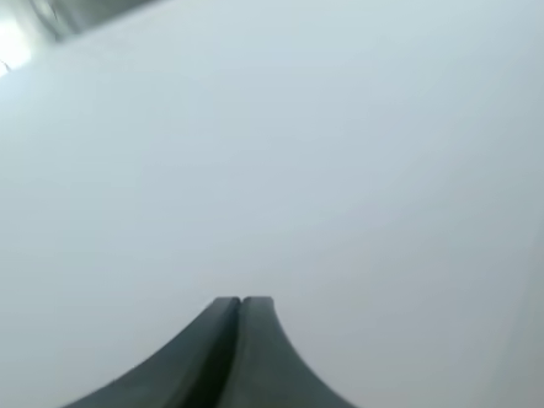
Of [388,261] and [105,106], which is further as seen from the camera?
[105,106]

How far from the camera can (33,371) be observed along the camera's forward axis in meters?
0.52

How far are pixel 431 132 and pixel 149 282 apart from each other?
35.7 centimetres

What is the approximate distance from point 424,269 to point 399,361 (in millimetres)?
99

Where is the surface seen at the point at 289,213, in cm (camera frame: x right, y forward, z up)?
(2.0, 53.2, -1.0)

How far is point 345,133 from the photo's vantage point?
0.55 meters

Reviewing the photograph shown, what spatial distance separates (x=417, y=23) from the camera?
0.58 meters

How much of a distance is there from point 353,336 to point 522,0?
1.490ft

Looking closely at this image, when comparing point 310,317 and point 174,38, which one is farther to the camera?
point 174,38

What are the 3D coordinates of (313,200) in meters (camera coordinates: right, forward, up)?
(0.046, 0.533, 0.003)

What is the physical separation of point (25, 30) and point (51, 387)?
85.77 inches

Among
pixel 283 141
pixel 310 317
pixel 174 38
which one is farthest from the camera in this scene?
pixel 174 38

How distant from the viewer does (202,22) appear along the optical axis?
2.020 feet

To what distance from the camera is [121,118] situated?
1.947 feet

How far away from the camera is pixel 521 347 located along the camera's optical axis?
46.6 centimetres

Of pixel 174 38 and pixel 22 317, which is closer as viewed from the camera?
pixel 22 317

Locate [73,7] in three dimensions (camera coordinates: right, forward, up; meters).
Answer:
(-0.900, 2.223, 0.892)

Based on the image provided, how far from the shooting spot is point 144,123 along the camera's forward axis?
1.927 ft

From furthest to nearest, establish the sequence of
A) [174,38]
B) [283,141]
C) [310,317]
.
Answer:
[174,38]
[283,141]
[310,317]

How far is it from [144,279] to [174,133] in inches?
6.88

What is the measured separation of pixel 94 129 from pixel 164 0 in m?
0.20

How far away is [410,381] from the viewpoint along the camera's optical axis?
47.1 cm

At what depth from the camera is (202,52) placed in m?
0.60
